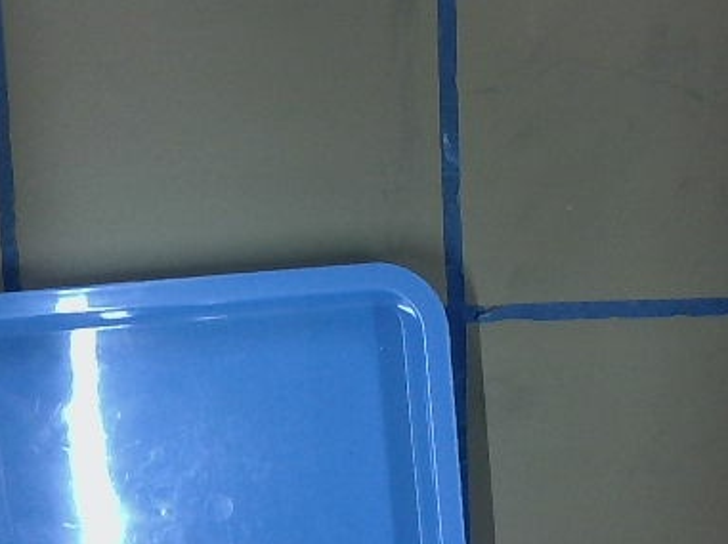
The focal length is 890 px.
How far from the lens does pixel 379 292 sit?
0.464 m

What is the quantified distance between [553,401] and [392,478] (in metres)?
0.100

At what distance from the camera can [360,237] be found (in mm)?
488

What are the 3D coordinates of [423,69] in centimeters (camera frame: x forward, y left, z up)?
(47.7, -3.2, 10.8)

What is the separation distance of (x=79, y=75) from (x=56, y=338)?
0.475 feet

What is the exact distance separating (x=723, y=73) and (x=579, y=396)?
0.189 meters

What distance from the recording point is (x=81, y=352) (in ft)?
1.663

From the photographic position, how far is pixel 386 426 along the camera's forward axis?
495 millimetres

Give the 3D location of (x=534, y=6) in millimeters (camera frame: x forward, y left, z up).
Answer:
(469, -90, 140)

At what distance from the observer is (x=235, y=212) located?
0.493 metres

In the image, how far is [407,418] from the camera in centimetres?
49.3

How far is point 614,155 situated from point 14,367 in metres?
0.351

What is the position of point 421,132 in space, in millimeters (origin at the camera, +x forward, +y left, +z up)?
(480, -31, 75)

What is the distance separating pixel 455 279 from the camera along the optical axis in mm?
485

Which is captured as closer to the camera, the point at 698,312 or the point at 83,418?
the point at 698,312

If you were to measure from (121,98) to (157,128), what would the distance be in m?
0.025

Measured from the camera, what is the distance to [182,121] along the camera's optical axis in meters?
0.492

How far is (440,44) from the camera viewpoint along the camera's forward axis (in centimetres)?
47.5

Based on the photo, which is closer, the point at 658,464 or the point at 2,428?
the point at 658,464

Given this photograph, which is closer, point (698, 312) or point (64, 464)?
point (698, 312)

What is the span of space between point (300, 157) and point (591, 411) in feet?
0.695
